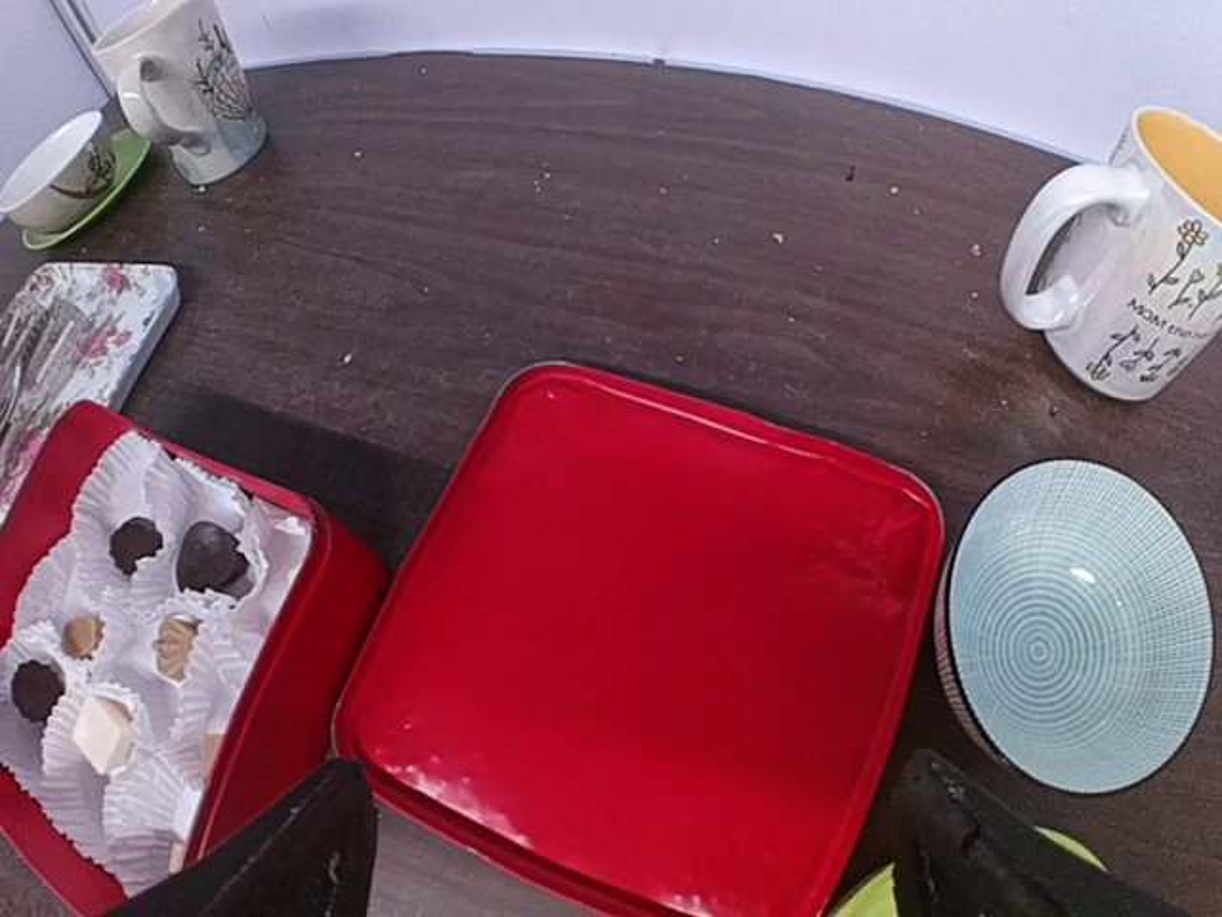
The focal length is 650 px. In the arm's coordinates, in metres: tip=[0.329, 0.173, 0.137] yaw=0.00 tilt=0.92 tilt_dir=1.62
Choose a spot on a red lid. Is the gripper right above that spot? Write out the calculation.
Red lid: pixel (650, 633)
Where the gripper would land: (658, 790)
Offset right in the picture: about -0.001 m
Offset up in the picture: about 0.057 m
Picture right, in the arm's axes = (cos(yaw), sin(yaw)) = (cos(0.00), sin(0.00)) = (1.000, 0.000)
Picture up, in the arm's axes = (-sin(yaw), cos(yaw)) = (0.000, 1.000)
Move = offset right * picture right + offset up * picture up = -0.001 * (1.000, 0.000) + 0.057 * (0.000, 1.000) = (-0.001, 0.057) m
Target = tip + move = (0.329, 0.173) + (-0.001, 0.057) = (0.328, 0.230) m
Length of the move = sqrt((-0.001)^2 + 0.057^2) = 0.057 m
Lined up (within 0.02 m)? 0.057 >= 0.02, so no
